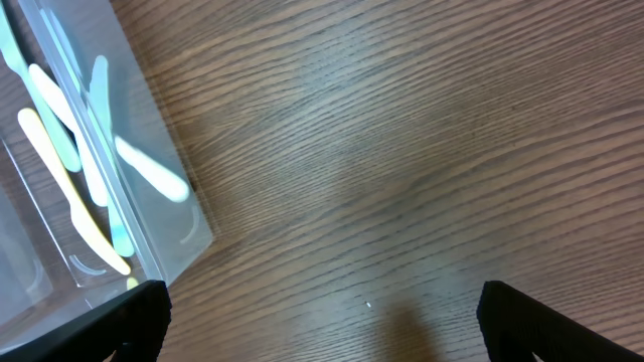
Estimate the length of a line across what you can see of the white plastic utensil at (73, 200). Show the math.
Physical size ≈ 16.9 cm
Endpoints: (20, 111), (116, 271)
Size in the image = √((116 - 20)² + (271 - 111)²) = 187 px
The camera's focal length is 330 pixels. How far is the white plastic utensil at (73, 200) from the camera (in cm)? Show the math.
Depth = focal length · physical size / size in the image = 330 · 16.9 / 187 = 29.8 cm
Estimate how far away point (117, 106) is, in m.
0.275
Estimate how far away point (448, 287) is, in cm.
27.0
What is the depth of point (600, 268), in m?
0.249
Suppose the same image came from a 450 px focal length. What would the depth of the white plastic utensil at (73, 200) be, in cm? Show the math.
Depth = focal length · physical size / size in the image = 450 · 16.9 / 187 = 40.7 cm
